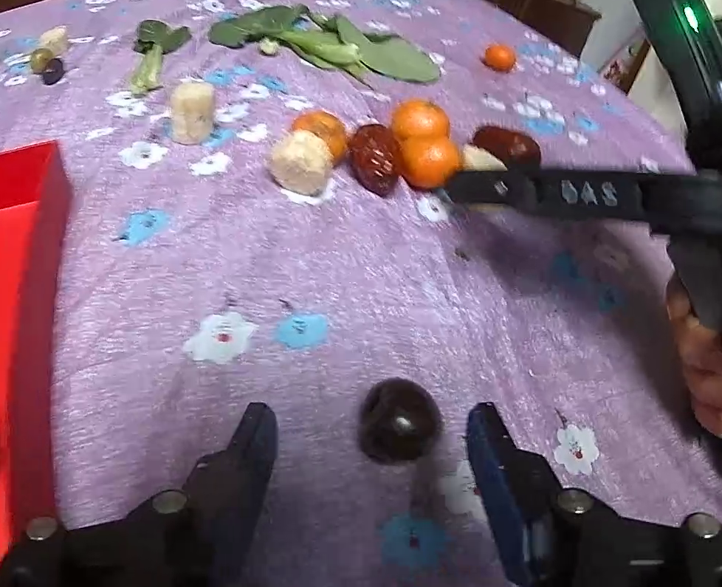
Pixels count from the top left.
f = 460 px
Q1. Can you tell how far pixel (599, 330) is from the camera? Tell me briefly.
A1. The scene depth at pixel (599, 330) is 20.2 centimeters.

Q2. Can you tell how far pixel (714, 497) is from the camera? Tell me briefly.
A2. The scene depth at pixel (714, 497) is 14.8 centimeters.

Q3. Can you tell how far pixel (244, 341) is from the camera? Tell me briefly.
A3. The scene depth at pixel (244, 341) is 16.6 centimeters.

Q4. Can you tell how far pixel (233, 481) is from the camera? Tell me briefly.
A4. The scene depth at pixel (233, 481) is 7.9 centimeters.

